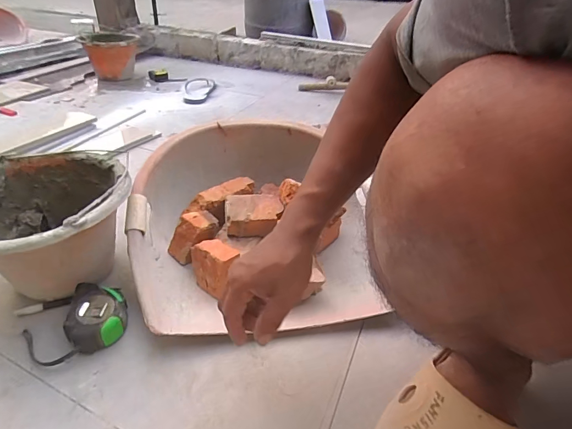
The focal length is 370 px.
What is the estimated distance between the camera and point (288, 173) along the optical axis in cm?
79.1

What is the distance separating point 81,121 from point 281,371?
94.7 centimetres

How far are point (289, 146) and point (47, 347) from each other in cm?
54.8

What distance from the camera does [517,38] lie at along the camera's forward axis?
161mm

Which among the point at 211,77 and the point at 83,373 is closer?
the point at 83,373

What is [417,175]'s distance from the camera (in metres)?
0.173

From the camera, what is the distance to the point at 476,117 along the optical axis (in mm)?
160

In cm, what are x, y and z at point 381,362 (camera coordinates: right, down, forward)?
(12.6, 19.8, 50.6)

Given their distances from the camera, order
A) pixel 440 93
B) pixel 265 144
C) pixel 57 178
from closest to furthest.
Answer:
1. pixel 440 93
2. pixel 57 178
3. pixel 265 144

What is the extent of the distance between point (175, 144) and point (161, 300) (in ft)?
0.975

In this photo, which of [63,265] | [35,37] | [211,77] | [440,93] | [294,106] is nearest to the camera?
[440,93]

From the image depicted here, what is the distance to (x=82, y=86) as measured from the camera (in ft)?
4.550

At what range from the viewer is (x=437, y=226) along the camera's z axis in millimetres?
167

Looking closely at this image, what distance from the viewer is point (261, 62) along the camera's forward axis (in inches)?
69.67

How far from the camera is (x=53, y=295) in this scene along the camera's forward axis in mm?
531

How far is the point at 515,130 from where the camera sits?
0.494 ft

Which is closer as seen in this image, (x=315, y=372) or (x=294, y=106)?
(x=315, y=372)

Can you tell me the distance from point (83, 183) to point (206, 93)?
2.929ft

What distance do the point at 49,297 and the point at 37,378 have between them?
0.133 metres

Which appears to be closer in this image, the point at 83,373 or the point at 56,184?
the point at 83,373

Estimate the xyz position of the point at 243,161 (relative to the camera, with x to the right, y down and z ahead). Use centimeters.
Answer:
(-9.1, -11.0, 75.9)

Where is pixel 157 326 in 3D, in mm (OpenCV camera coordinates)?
(-174, 151, 477)

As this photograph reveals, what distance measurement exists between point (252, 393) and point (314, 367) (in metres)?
0.091
